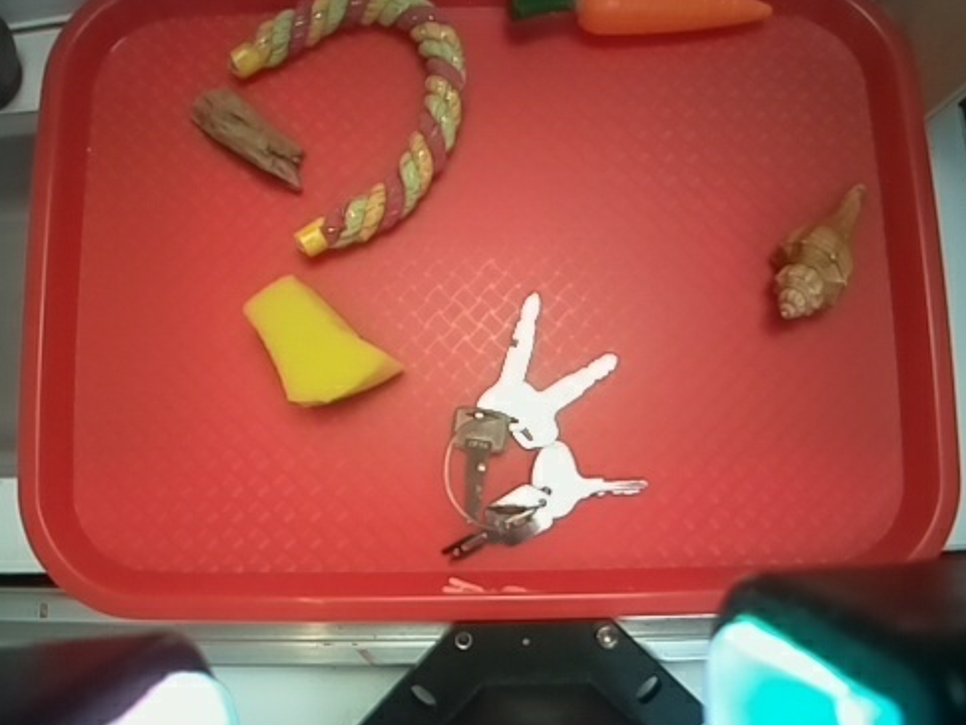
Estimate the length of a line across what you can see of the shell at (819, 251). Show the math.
Actual size: about 3.6 cm
Endpoints: (781, 246), (854, 257)
Size in the image = sqrt((854 - 781)^2 + (257 - 246)^2) = 74 px
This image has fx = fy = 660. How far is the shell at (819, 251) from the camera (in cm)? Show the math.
Distance from the camera = focal length * actual size / size in the image = 660 * 3.6 / 74 = 32.1 cm
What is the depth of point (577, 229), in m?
0.321
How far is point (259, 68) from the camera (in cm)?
32.0
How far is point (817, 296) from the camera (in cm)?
30.6
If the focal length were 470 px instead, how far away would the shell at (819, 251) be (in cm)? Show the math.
Distance from the camera = focal length * actual size / size in the image = 470 * 3.6 / 74 = 22.9 cm
